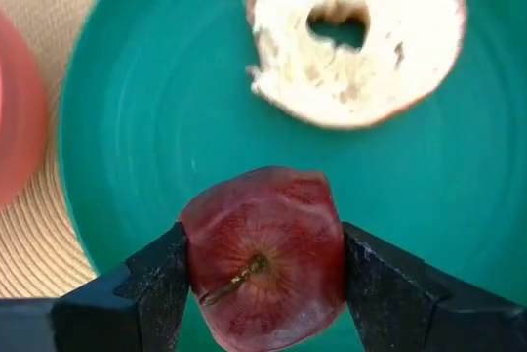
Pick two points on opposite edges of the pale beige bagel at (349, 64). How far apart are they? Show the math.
True size ~ 9.9 cm
Endpoints: (260, 64), (453, 64)
Size in pixels = 453 - 260 = 193 px
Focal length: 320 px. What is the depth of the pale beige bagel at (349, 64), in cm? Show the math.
Distance = focal length * true size / size in pixels = 320 * 9.9 / 193 = 16.4 cm
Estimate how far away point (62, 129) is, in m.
0.172
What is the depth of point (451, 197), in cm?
17.9
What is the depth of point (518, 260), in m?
0.163
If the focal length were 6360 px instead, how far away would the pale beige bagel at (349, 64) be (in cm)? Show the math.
Distance = focal length * true size / size in pixels = 6360 * 9.9 / 193 = 326.2 cm
